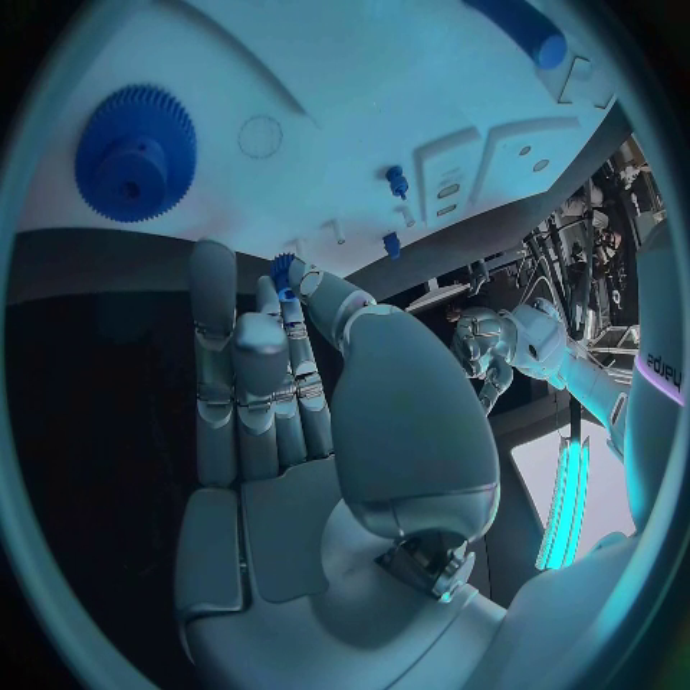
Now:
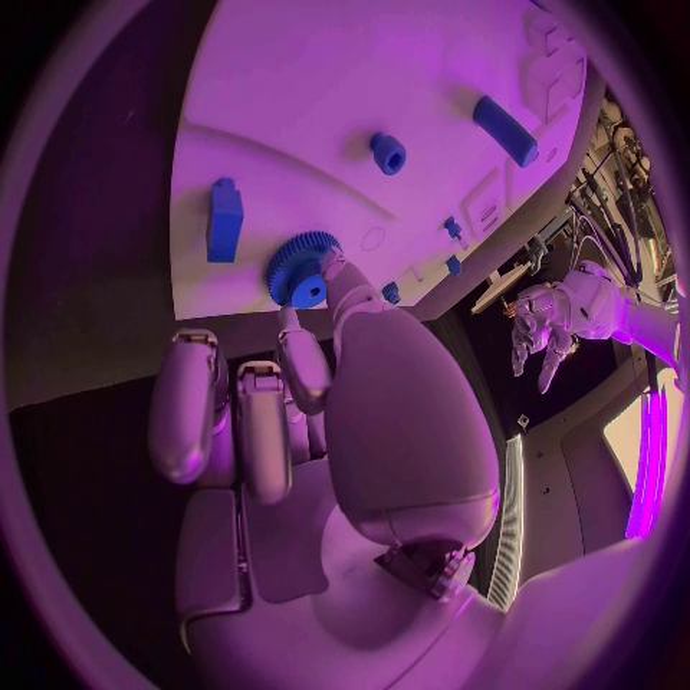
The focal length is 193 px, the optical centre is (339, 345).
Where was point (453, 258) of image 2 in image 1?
[393, 235]
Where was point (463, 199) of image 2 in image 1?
[420, 146]
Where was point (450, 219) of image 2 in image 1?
[396, 168]
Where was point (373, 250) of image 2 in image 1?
[264, 162]
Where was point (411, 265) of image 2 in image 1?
[332, 217]
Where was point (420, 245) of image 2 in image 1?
[346, 188]
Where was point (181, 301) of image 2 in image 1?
out of view
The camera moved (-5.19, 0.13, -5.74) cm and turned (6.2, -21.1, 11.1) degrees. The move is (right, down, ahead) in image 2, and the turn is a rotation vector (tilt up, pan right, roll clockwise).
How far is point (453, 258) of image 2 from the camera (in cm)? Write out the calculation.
Same point in image 1: (393, 235)
Lens distortion: too large to triangulate
Depth: about 25.6 cm
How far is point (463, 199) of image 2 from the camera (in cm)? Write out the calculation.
Same point in image 1: (420, 146)
Lens distortion: too large to triangulate
Depth: about 15.1 cm
